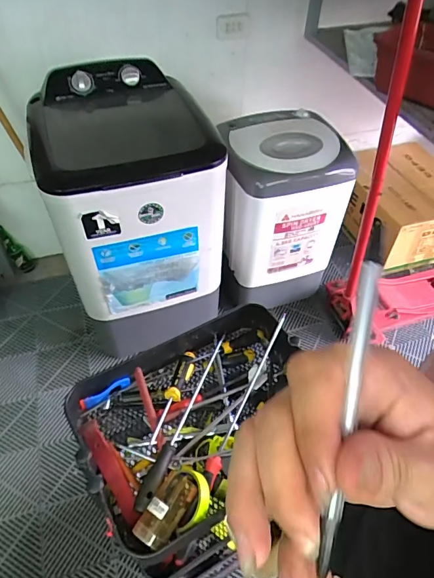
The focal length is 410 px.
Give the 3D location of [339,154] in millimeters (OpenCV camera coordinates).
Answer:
(398, -438, 1349)

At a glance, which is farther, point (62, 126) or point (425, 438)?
point (62, 126)

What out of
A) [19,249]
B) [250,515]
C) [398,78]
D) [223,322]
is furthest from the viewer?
[19,249]

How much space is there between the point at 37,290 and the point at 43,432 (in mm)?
713

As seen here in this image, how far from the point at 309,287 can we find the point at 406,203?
1.921 feet

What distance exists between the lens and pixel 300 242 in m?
1.497

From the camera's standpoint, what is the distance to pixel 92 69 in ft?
4.070

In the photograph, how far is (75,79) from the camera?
4.018ft

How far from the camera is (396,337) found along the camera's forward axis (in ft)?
5.536

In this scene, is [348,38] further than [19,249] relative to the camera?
No

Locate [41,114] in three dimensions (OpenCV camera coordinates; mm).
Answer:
(-528, -526, 1247)

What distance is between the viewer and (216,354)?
0.826 metres

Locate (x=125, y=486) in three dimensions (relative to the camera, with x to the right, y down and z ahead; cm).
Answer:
(-14.8, 31.9, 66.9)

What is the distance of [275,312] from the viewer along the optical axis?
178.3 cm

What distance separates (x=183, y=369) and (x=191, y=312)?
0.752 m

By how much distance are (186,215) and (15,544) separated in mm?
1088

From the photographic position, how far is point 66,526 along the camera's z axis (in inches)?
49.34

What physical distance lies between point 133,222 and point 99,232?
0.307 feet

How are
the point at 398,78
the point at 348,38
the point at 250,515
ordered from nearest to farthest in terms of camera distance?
the point at 250,515, the point at 398,78, the point at 348,38

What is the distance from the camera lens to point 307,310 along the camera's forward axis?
177.1 centimetres

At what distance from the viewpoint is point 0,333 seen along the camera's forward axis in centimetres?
170.7

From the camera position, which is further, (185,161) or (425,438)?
(185,161)

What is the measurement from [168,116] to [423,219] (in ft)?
4.085
